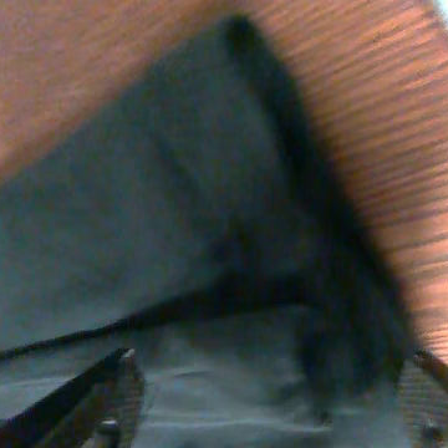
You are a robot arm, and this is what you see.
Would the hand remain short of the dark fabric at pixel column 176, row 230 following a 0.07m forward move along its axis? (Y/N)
N

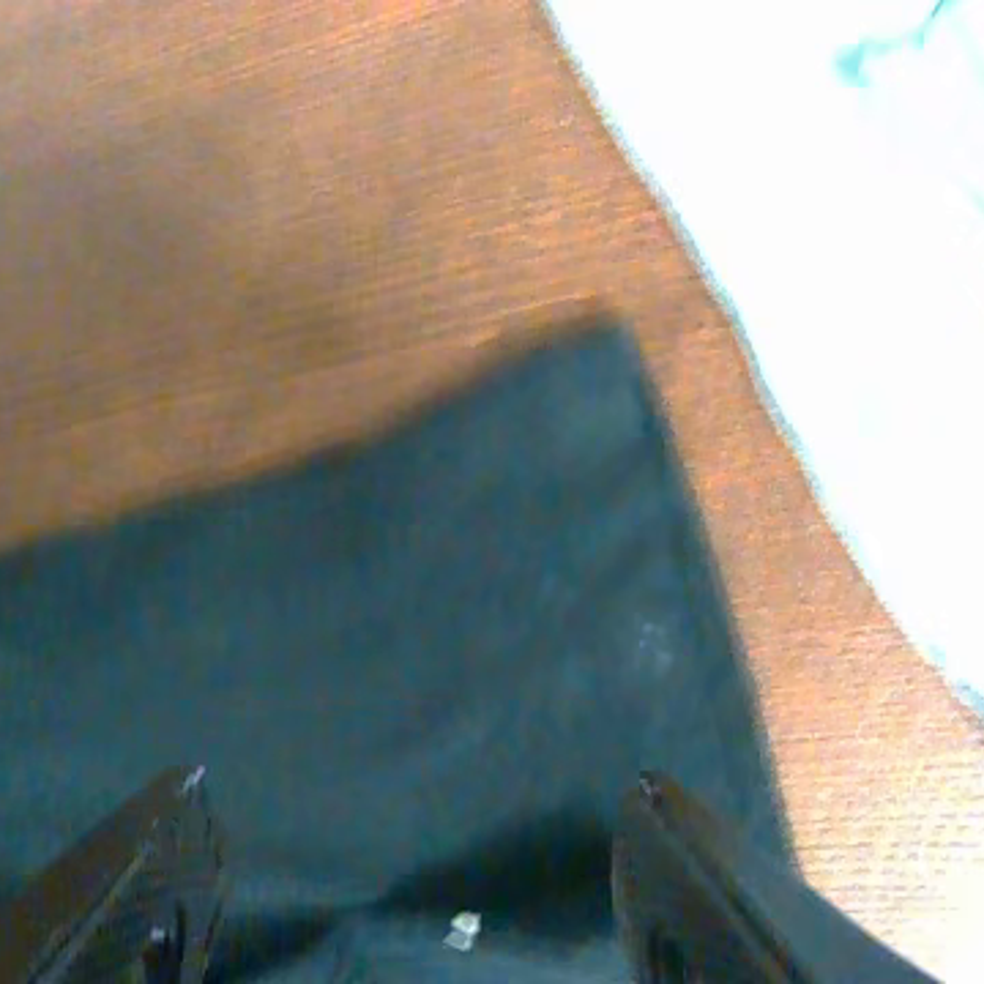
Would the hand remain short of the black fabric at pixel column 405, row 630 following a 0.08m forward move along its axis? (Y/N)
Y

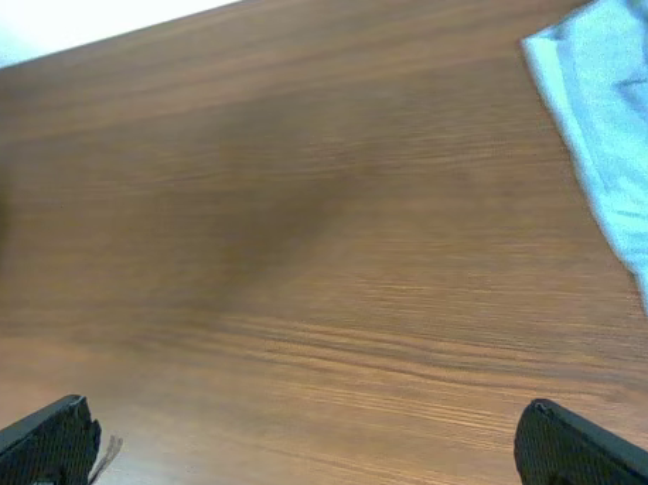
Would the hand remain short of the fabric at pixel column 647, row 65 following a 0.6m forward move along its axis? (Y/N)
N

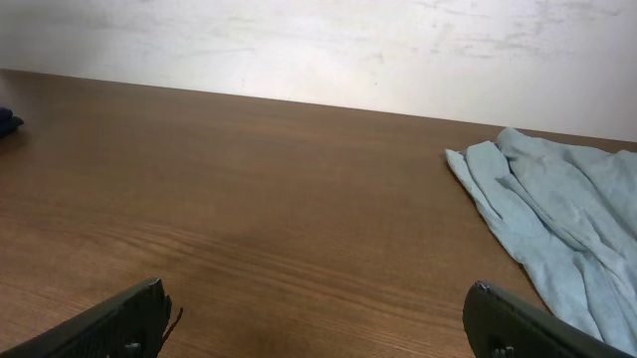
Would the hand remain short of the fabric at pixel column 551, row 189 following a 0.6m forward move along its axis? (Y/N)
N

